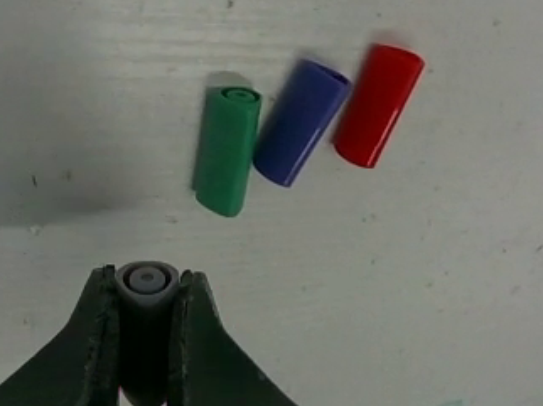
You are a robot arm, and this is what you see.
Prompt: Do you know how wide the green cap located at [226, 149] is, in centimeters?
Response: 1.3 cm

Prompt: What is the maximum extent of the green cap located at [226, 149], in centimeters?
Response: 3.2 cm

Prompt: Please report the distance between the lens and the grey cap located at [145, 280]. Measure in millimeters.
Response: 135 mm

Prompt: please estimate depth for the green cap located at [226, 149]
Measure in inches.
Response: 6.1 in

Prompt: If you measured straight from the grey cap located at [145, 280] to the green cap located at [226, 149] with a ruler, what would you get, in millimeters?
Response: 38 mm

